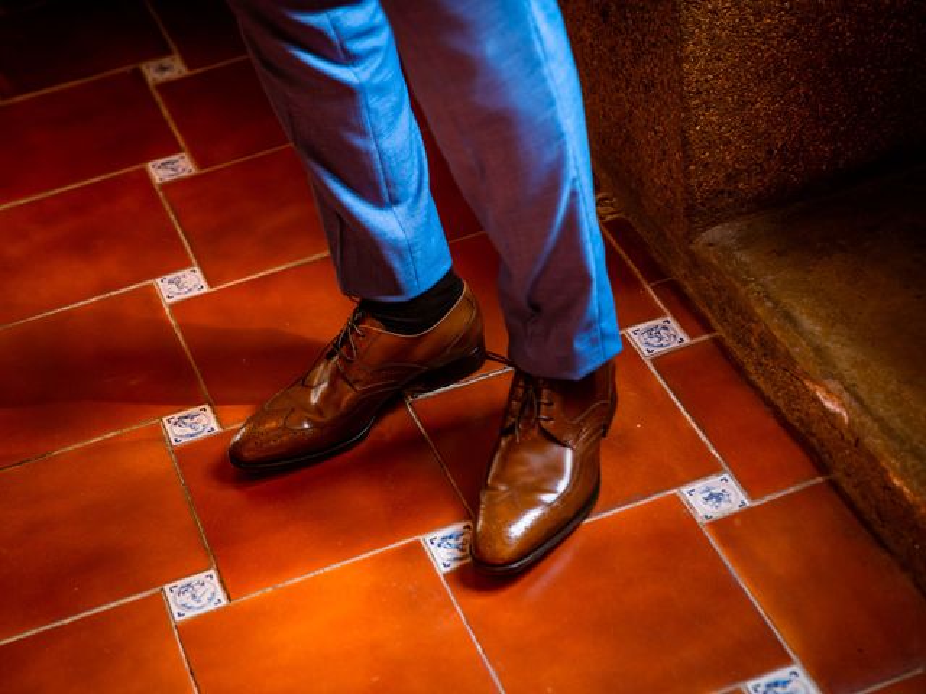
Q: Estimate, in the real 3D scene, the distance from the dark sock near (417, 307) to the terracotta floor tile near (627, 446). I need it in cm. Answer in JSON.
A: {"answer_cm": 23.5}
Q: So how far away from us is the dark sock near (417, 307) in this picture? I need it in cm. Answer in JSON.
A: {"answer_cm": 163.4}
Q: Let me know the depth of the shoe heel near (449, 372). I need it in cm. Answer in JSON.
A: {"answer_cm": 171.4}
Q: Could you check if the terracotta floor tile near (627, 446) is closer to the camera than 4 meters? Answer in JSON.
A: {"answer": true}
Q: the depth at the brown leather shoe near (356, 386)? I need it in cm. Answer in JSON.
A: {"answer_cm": 165.3}
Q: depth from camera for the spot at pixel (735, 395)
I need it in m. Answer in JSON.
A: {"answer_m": 1.676}
